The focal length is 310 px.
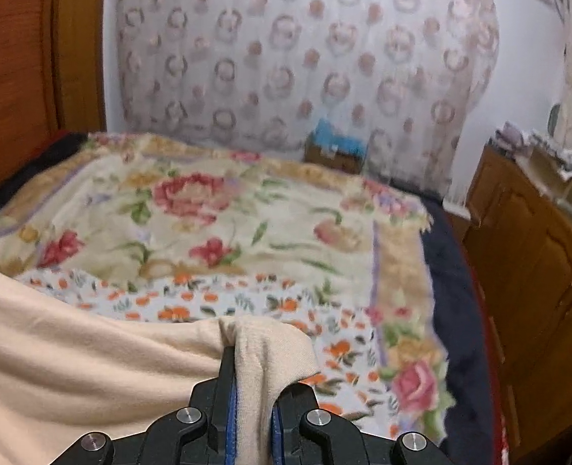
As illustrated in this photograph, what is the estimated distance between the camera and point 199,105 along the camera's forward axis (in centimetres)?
179.9

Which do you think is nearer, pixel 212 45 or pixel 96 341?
pixel 96 341

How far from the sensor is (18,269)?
0.528 m

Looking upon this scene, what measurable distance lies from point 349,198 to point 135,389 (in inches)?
38.86

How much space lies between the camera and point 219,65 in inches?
64.91

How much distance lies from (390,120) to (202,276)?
1.489 m

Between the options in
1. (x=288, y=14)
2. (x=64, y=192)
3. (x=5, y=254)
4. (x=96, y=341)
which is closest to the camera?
(x=96, y=341)

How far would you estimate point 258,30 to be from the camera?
4.944ft

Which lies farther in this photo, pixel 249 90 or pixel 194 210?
pixel 249 90

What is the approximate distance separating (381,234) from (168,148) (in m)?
0.872

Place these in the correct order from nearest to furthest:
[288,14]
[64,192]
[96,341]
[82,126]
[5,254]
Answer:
1. [96,341]
2. [5,254]
3. [64,192]
4. [288,14]
5. [82,126]

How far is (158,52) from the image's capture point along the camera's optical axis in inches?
63.80

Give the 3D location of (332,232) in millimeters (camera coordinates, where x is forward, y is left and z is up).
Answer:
(859, -129, 1)

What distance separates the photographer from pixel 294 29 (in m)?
1.483

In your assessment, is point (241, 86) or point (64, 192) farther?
point (241, 86)

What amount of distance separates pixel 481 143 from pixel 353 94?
84.1 centimetres

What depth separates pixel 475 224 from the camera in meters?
1.636

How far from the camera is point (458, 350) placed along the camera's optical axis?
0.563 m

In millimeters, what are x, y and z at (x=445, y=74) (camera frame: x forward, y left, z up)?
(1415, -899, 903)

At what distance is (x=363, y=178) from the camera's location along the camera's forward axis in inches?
46.12

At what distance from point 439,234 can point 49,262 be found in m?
1.141

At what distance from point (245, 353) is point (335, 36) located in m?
1.813

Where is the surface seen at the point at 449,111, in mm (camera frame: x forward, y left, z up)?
(1515, -942, 712)
